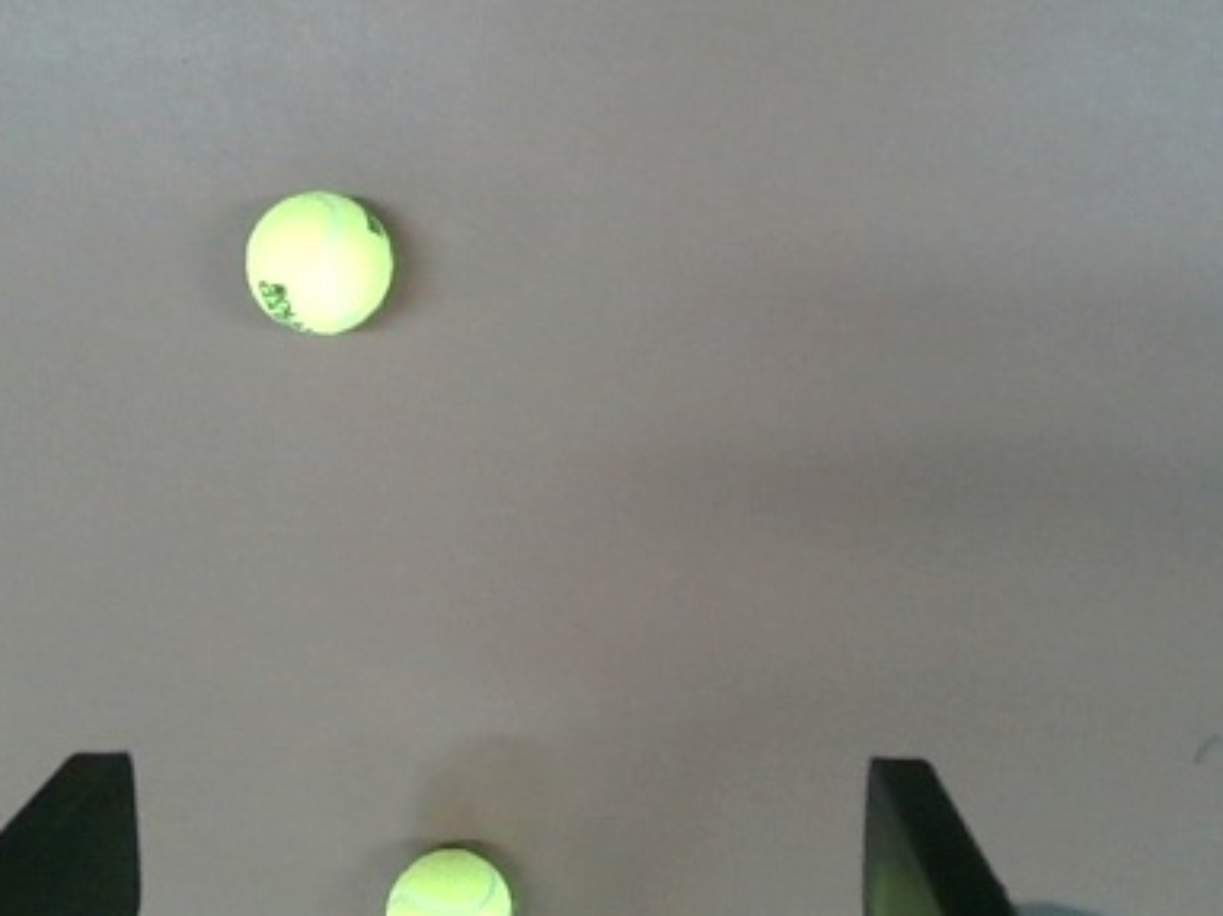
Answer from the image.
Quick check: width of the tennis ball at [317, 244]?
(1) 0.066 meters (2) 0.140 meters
(1) 0.066 meters
